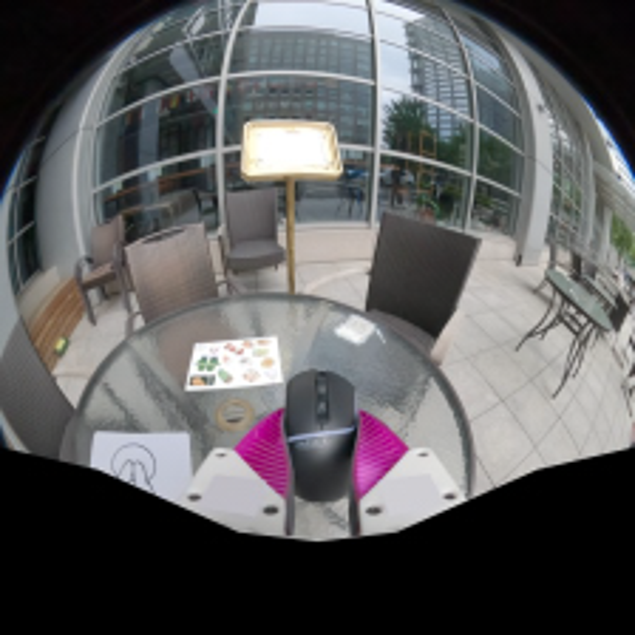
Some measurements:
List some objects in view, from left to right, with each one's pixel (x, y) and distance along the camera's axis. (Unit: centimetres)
white paper with drawing: [154, 463]; 30.7 cm
brown wicker chair: [171, 270]; 116.9 cm
sticker sheet: [225, 364]; 53.5 cm
tape roll: [236, 415]; 42.5 cm
brown wicker chair: [250, 239]; 238.0 cm
lamp with rectangular shade: [290, 151]; 89.6 cm
small white packet: [358, 330]; 65.3 cm
brown wicker chair: [420, 270]; 111.6 cm

